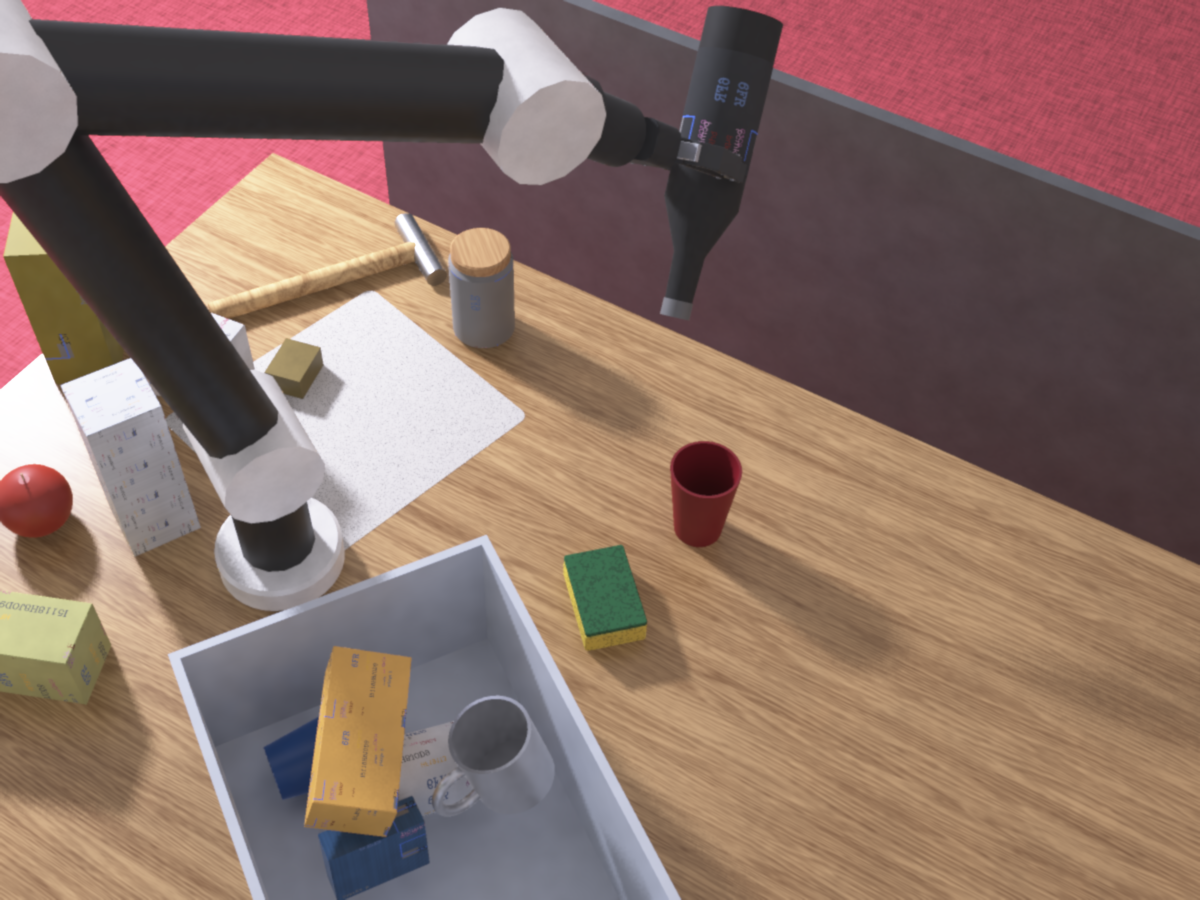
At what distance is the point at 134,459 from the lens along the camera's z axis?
55.23 inches

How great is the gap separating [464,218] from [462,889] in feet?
3.850

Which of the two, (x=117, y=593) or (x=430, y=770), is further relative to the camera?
(x=117, y=593)

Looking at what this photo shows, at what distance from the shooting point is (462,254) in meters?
1.611

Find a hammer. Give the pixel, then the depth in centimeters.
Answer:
(341, 273), 174.4 centimeters

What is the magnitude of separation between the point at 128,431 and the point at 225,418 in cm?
17.1

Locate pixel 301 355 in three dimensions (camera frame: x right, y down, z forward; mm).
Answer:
(-343, -109, 1646)

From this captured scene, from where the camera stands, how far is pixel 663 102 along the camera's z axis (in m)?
1.816

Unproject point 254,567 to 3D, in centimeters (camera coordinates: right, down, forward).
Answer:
(-35.2, 12.0, 145.9)

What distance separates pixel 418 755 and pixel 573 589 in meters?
0.274

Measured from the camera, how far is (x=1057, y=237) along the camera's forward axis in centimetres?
164.2

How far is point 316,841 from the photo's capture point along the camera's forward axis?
1.314m

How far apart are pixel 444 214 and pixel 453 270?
0.613 meters

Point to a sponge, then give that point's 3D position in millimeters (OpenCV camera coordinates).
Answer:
(604, 597), at (5, 150, 1451)

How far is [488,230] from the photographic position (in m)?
1.636

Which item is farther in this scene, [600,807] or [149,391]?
[149,391]

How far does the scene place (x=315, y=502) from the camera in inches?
59.53

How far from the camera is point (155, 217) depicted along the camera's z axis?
2.802 metres

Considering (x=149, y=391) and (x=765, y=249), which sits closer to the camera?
(x=149, y=391)
